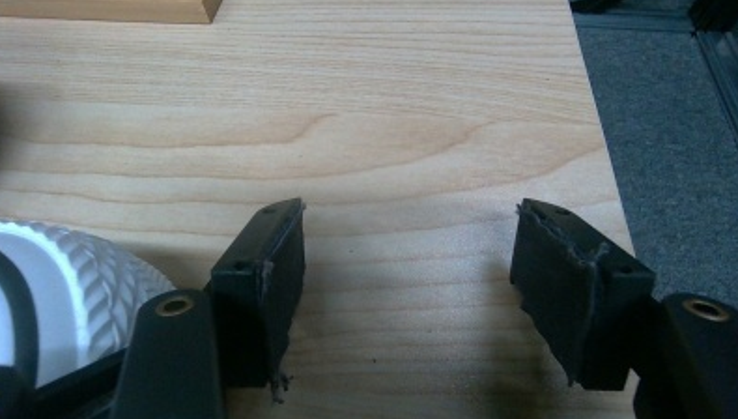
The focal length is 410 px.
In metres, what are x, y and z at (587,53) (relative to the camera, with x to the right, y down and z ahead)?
(0.558, -0.398, 1.033)

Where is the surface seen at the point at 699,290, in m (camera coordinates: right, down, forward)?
(0.583, 0.144, 0.709)

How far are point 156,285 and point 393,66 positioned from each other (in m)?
0.11

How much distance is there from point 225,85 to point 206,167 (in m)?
0.04

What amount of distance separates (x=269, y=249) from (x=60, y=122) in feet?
0.39

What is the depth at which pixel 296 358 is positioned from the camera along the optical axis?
0.10m

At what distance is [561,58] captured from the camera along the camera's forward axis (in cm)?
15.0

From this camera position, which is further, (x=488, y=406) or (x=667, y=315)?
(x=488, y=406)

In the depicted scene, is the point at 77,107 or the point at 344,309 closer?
the point at 344,309

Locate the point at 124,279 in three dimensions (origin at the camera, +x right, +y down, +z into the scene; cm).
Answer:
(-4.5, 1.3, 7.4)

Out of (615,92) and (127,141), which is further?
(615,92)

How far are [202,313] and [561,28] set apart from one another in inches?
6.51

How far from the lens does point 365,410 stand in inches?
3.65

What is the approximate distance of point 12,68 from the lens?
0.515ft

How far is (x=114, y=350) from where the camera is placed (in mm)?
61

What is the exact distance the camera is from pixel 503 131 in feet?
0.44

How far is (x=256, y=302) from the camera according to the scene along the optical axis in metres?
0.07

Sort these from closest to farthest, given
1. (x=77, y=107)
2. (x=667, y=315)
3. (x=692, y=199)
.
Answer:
1. (x=667, y=315)
2. (x=77, y=107)
3. (x=692, y=199)

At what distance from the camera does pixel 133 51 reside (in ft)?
0.53

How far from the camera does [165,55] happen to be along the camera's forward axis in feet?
0.52

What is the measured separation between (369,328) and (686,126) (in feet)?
3.58

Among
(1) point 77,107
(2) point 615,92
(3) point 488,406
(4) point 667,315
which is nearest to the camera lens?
(4) point 667,315

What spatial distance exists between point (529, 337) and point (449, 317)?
0.02 meters
